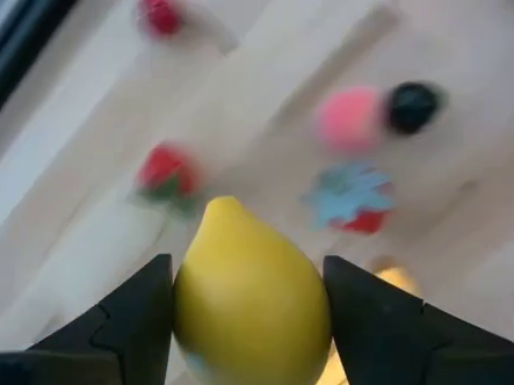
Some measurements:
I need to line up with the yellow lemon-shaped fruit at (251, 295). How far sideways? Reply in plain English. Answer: The left-right offset of the yellow lemon-shaped fruit at (251, 295) with respect to the end effector is 0.4 cm left.
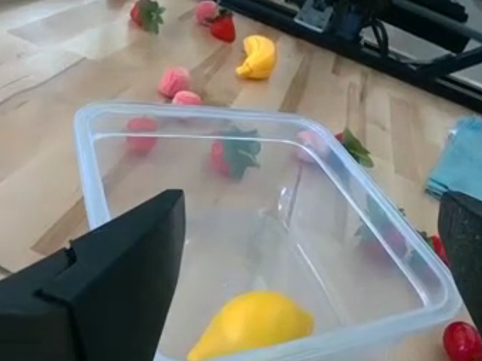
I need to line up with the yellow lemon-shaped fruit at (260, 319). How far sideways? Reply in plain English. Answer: The left-right offset of the yellow lemon-shaped fruit at (260, 319) with respect to the end effector is 1.6 cm left.
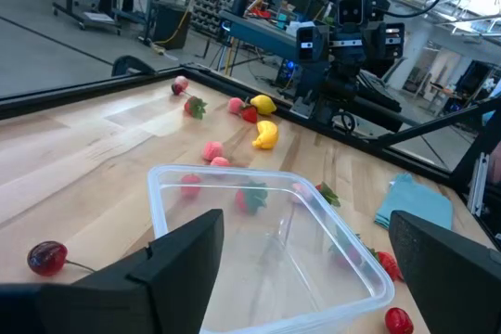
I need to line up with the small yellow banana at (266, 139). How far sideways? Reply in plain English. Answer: The left-right offset of the small yellow banana at (266, 139) with respect to the end effector is 3.8 cm left.
